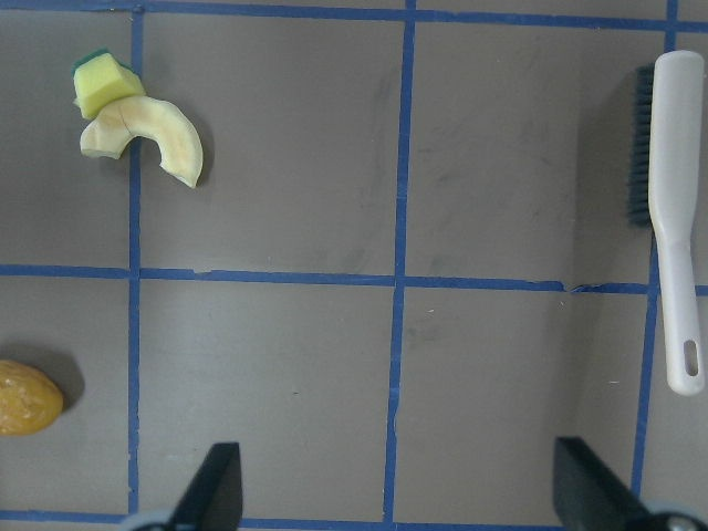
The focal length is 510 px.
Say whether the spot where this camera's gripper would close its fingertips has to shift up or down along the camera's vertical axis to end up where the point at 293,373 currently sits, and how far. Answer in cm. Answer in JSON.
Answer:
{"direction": "down", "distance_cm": 4.1}

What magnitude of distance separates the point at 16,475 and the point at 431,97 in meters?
0.528

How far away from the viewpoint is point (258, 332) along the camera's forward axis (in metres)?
0.477

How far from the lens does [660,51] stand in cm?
45.5

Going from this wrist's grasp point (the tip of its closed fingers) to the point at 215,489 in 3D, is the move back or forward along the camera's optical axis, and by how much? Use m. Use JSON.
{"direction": "back", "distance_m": 0.041}

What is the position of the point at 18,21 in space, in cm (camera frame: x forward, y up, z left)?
(45.5, 22.0, 30.1)

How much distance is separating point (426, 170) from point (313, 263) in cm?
13.3

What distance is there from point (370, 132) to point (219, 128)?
0.445 ft

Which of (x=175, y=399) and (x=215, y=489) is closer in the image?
(x=215, y=489)

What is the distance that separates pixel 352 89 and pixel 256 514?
40.9 cm

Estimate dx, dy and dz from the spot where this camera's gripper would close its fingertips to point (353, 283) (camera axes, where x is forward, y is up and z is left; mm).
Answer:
(313, 43, 14)

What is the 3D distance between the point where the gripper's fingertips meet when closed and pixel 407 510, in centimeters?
37.7

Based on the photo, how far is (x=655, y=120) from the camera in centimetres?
41.3

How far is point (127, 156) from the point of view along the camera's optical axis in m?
0.465

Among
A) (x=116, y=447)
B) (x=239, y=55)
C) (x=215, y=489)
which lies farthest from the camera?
(x=116, y=447)

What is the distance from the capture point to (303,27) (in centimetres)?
45.4

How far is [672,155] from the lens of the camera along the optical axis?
411 millimetres

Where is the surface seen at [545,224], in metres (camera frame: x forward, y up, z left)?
(0.469, 0.040, -0.174)

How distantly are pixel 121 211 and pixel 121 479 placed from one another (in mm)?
254

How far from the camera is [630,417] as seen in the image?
485mm

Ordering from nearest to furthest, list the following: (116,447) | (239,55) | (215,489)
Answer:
(215,489) → (239,55) → (116,447)

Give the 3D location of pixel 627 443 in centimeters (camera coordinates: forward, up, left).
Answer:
(48.7, -16.7, -25.9)

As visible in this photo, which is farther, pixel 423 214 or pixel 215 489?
pixel 423 214

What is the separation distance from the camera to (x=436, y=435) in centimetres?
48.6

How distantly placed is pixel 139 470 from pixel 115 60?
381 millimetres

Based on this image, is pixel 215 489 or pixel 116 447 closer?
pixel 215 489

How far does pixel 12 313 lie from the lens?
475mm
